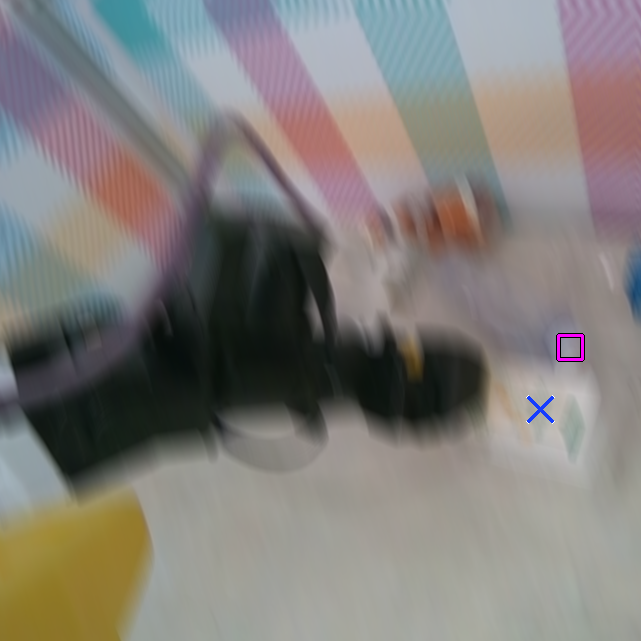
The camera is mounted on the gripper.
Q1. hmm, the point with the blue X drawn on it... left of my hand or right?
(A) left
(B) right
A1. B

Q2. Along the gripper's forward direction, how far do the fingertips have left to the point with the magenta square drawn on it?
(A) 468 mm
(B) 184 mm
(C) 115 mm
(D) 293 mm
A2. D

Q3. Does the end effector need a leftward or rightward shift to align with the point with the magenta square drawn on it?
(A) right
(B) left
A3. A

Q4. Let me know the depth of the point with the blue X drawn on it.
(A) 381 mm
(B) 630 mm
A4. A

